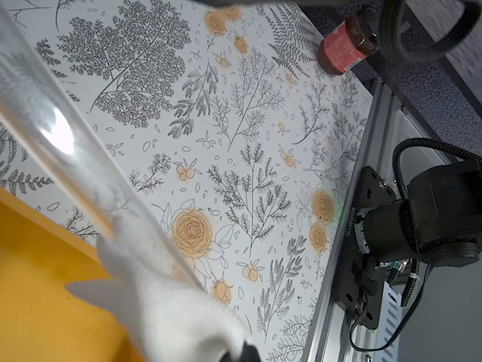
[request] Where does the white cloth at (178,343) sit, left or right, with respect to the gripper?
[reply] In this image, the white cloth at (178,343) sits on the gripper's left.
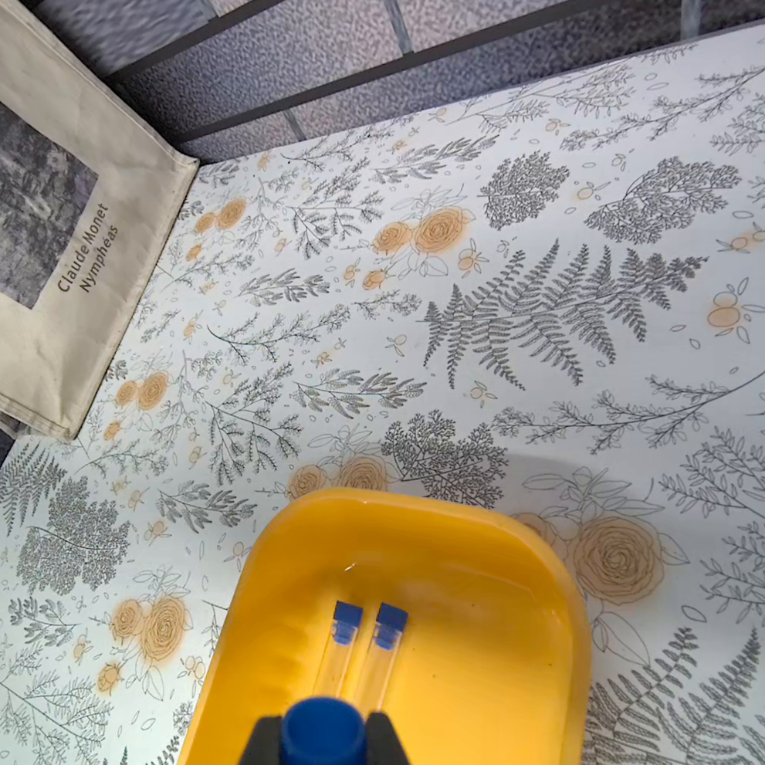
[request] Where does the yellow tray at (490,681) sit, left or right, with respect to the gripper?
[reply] In this image, the yellow tray at (490,681) sits on the gripper's right.
